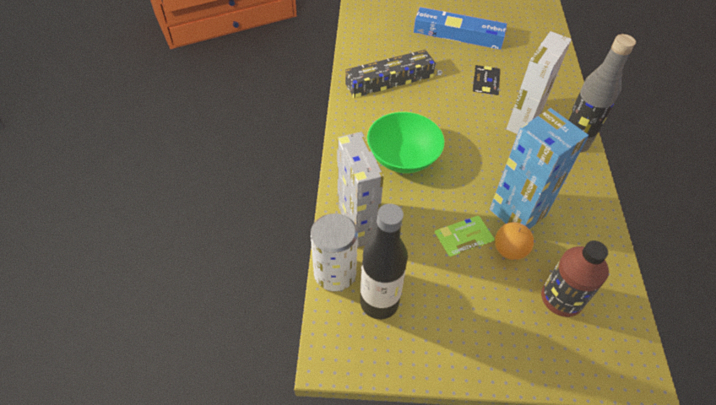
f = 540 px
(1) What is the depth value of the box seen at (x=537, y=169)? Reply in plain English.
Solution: The box seen at (x=537, y=169) appears at a camera distance of 0.788 m.
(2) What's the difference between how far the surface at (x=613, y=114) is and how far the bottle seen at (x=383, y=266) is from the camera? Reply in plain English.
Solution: With the bottle seen at (x=383, y=266) set to zero depth, the surface at (x=613, y=114) sits at 1.481 m.
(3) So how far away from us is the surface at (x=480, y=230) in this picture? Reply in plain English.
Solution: The surface at (x=480, y=230) appears at a camera distance of 0.907 m.
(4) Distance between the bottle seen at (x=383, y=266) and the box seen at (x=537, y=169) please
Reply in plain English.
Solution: Between the bottle seen at (x=383, y=266) and the box seen at (x=537, y=169), the distance is 0.280 m.
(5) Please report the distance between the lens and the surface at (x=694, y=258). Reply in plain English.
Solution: The estimated depth of the surface at (x=694, y=258) from the camera is 1.775 m.
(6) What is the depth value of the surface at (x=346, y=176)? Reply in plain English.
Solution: In camera coordinates, the surface at (x=346, y=176) has a depth of 0.804 m.
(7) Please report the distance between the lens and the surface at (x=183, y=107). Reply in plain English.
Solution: Along the camera's viewing axis, the surface at (x=183, y=107) is 2.137 m out.
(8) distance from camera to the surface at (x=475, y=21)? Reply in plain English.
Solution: Relative to the camera, the surface at (x=475, y=21) sits at a depth of 1.198 m.
